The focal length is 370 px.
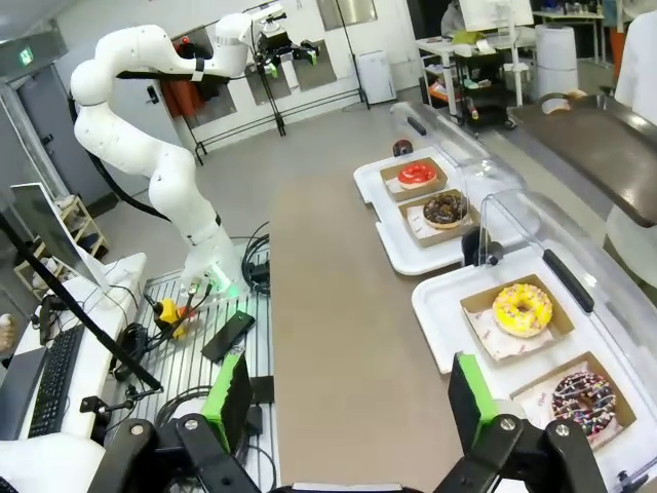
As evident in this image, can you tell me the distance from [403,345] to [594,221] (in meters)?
1.890

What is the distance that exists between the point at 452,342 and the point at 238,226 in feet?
7.542

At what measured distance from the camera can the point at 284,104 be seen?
13.233 feet

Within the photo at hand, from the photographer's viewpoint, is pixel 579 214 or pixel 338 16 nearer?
pixel 579 214

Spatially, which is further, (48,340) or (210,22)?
(210,22)

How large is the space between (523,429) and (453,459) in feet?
1.325

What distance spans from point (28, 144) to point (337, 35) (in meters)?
3.494

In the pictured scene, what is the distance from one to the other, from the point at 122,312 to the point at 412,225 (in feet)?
2.827

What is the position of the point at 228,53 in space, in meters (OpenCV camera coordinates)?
(-0.259, -0.514, 0.835)

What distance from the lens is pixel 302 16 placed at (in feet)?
11.261

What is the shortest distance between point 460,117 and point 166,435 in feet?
11.061

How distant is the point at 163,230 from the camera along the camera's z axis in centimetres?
301.4

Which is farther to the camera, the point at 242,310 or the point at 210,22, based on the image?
the point at 210,22

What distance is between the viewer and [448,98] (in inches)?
115.21

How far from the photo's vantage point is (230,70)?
2.859ft

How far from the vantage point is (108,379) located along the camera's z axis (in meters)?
0.857

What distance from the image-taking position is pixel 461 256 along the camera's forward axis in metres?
0.647

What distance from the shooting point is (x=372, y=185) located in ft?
3.139

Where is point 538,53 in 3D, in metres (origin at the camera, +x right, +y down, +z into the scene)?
(1.779, -1.711, 2.494)

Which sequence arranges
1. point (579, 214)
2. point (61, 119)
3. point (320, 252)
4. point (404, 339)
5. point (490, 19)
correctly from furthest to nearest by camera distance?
point (61, 119) → point (490, 19) → point (579, 214) → point (320, 252) → point (404, 339)

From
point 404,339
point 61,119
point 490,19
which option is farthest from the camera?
point 61,119

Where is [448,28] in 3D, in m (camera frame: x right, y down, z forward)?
(1.067, -2.038, 2.804)

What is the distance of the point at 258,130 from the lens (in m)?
4.199
